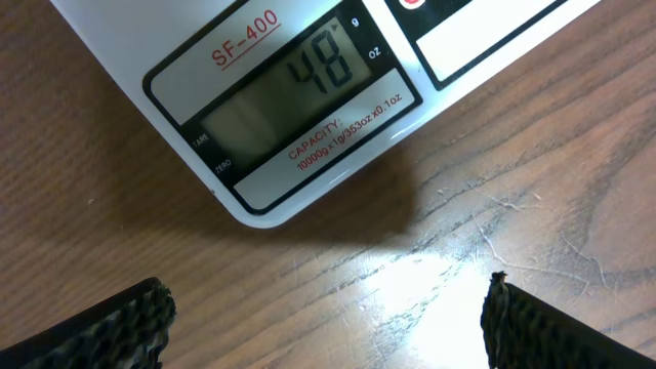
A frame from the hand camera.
**What width must the gripper clear to close on the display seen at (303, 82)? Measure in mm.**
20 millimeters

**From the camera, how far is the display seen at (303, 82)? Measure in mm.**
102 millimeters

**Need to know how long the display seen at (303, 82) is before moving on. Measure in mm.**
51 millimeters

